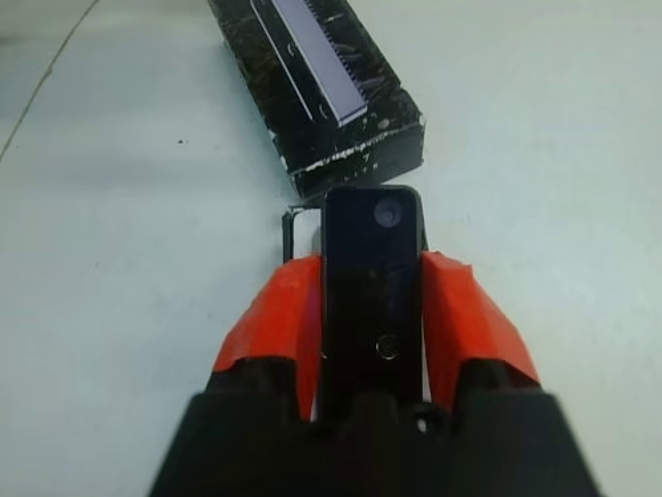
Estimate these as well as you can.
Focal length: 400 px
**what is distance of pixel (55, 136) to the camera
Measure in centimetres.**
20 centimetres

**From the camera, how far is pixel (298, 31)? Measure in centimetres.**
17 centimetres

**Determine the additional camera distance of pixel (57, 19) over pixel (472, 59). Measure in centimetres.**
6 centimetres

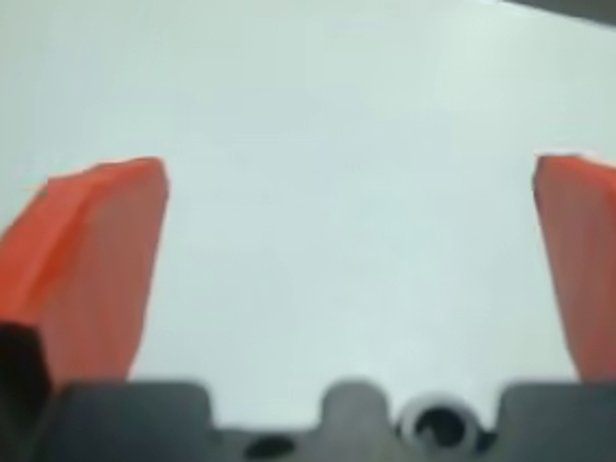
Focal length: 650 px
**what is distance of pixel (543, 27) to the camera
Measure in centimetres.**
54 centimetres

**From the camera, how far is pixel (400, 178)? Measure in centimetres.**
37 centimetres

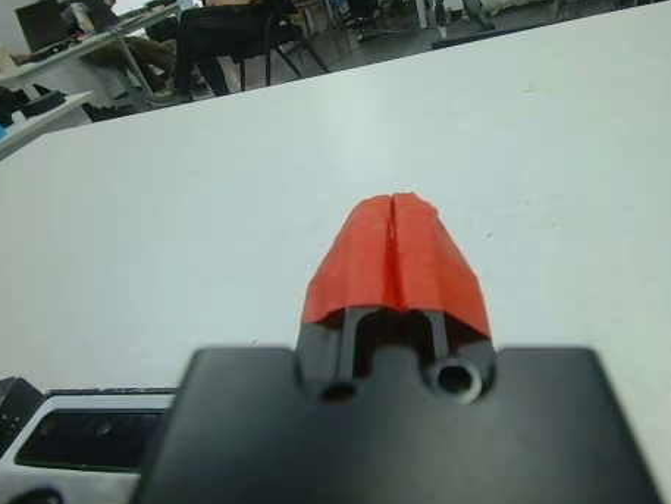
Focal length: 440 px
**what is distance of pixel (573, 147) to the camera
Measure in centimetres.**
29 centimetres

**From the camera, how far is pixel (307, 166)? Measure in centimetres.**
41 centimetres

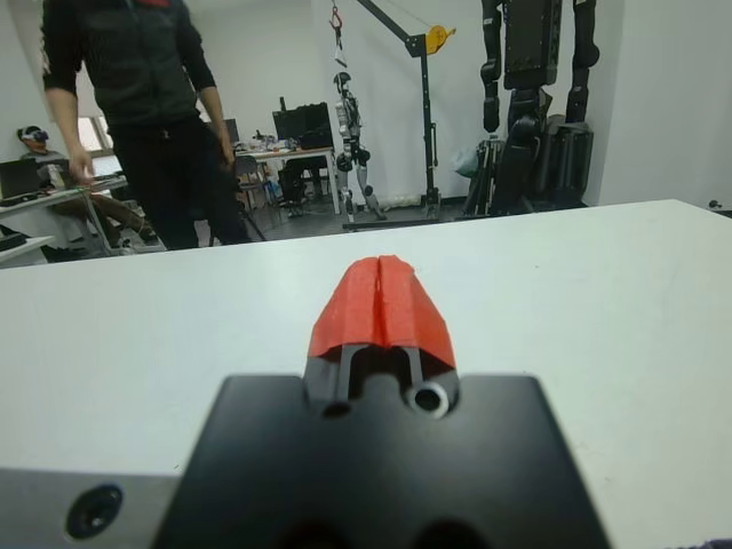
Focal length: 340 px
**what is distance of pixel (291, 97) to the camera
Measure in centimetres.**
378 centimetres

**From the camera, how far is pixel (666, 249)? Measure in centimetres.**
41 centimetres

